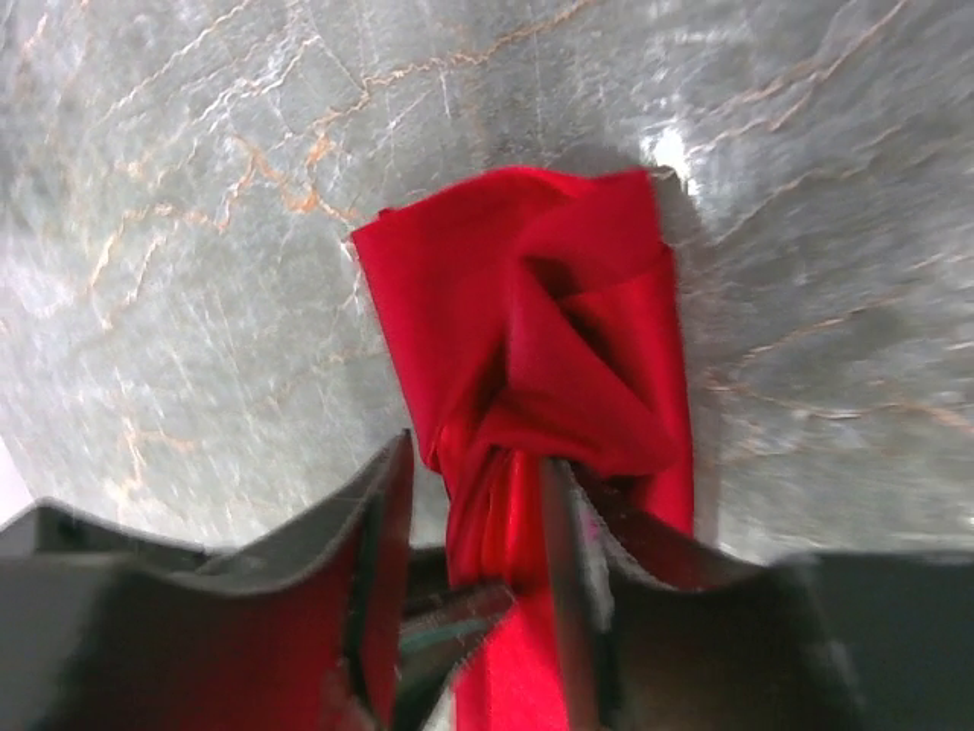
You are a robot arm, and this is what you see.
Question: Distance the end effector must still advance to draw even with the red cloth at (x=522, y=285)?
Answer: 1.4 centimetres

Question: The gripper must shift which way to line up with the red cloth at (x=522, y=285), left or right?
(1) right
(2) left
Answer: 1

